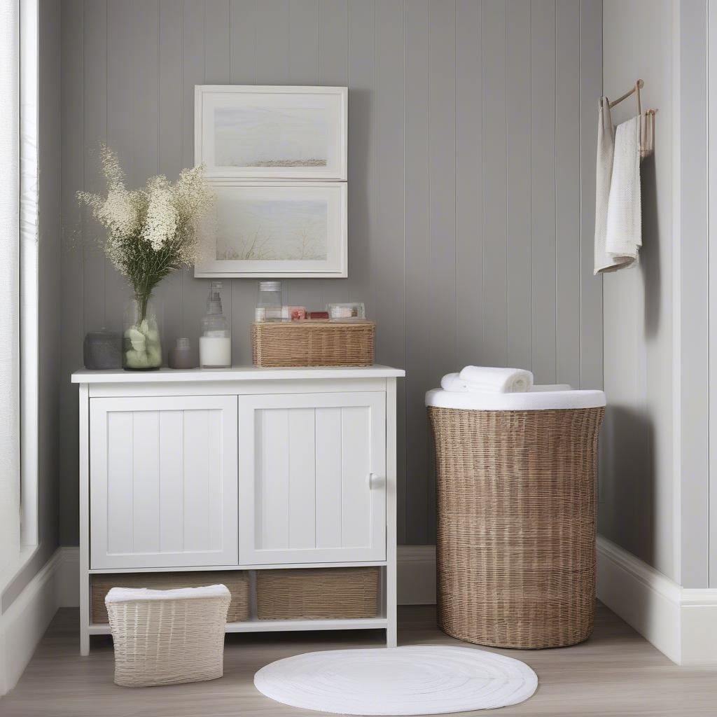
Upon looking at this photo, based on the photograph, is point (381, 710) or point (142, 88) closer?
point (381, 710)

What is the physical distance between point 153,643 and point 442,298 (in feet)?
4.77

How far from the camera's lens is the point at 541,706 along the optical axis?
202 centimetres

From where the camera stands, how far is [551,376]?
2.95m

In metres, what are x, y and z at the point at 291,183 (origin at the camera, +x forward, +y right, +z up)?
(2.82, -0.22, 0.58)

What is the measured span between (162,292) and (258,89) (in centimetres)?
74

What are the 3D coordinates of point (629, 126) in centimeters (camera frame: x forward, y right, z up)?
(252, 81, 69)

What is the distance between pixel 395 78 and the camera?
2.87 meters

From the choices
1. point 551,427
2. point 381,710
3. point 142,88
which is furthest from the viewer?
point 142,88

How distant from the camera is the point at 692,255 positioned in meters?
2.32

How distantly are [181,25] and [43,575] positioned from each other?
1.81 metres

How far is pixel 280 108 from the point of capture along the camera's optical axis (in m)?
2.80

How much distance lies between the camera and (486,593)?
2.42 m

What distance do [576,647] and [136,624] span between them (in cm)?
124

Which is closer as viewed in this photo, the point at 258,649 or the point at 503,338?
the point at 258,649

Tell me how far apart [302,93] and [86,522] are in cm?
152

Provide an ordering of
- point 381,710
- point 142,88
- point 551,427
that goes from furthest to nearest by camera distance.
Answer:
point 142,88, point 551,427, point 381,710

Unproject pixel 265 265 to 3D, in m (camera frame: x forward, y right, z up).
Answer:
(2.81, -0.31, 0.31)

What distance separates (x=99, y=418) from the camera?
235 centimetres

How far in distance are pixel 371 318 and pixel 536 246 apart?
2.05ft

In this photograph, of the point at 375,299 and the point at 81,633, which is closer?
the point at 81,633

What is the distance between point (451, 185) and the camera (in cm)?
290

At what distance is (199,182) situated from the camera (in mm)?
2668
